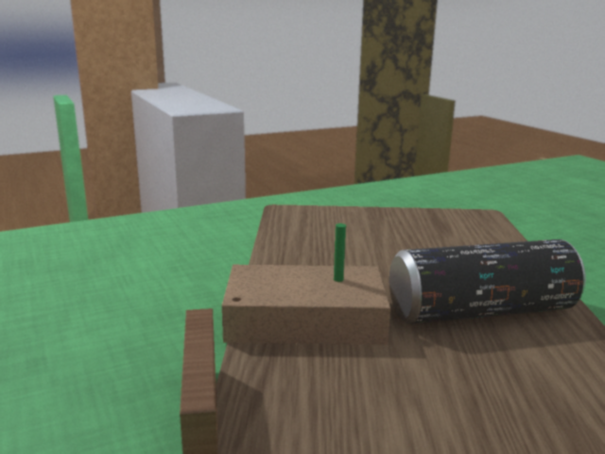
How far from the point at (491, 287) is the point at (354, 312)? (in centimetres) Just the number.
9.8
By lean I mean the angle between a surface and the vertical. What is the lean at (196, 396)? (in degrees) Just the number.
90
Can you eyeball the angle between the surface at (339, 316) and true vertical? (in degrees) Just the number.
0
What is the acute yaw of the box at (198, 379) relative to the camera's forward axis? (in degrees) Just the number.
9
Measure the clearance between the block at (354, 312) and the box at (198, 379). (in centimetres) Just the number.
2.9
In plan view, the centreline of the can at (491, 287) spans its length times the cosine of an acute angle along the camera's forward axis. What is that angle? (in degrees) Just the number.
78
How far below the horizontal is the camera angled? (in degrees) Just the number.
21
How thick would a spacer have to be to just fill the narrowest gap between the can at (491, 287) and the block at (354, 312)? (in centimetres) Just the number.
0.7
